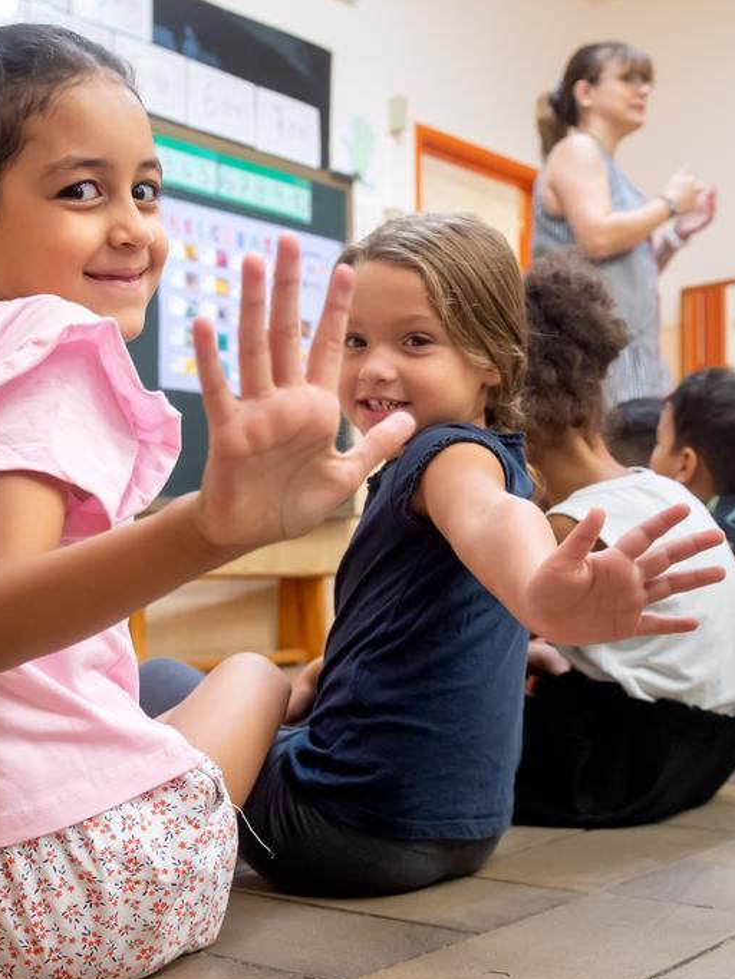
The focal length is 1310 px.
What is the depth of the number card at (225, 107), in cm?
457.4
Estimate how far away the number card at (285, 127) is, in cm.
482.8
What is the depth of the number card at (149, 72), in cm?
438.3
